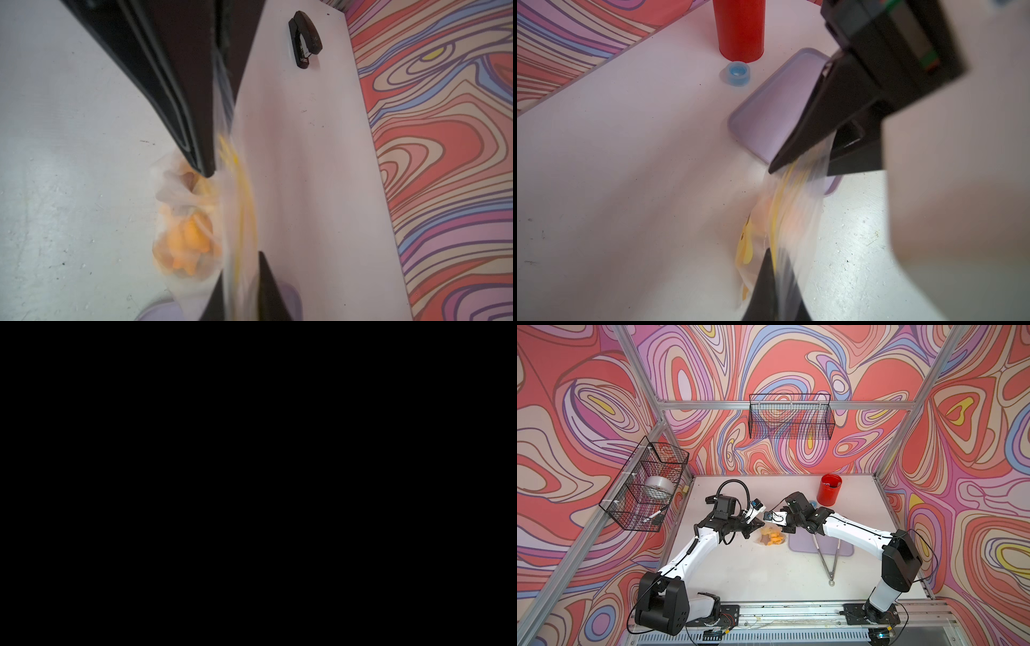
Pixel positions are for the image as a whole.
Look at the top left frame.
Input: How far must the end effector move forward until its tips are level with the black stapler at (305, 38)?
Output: The fingertips would draw even with the black stapler at (305, 38) after a forward move of 0.360 m.
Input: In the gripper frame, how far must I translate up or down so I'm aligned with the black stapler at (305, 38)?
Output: The up/down move of the end effector in its own frame that lines it up with the black stapler at (305, 38) is 0.130 m up.
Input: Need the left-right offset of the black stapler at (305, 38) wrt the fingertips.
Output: The TCP must translate sideways to align with the black stapler at (305, 38), by 0.110 m to the right.
